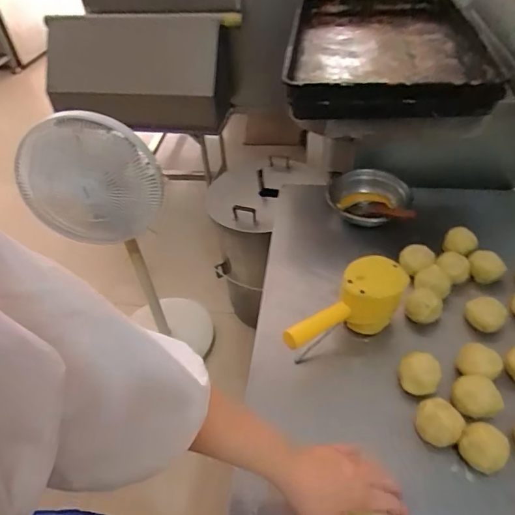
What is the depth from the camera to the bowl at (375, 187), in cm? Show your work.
Opposite edges: (326, 197), (412, 197)
Physical size across the view ≈ 17.5 cm
Size in the image = 412 − 326 = 86 px
Focal length ≈ 430 px
Depth = focal length × physical size / size in the image = 430 × 17.5 / 86 = 87.5 cm
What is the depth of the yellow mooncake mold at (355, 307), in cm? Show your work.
Opposite edges: (384, 256), (294, 349)
Physical size across the view ≈ 19.2 cm
Size in the image = √((384 − 294)² + (349 − 256)²) = 129 px
Depth = focal length × physical size / size in the image = 430 × 19.2 / 129 = 64.0 cm
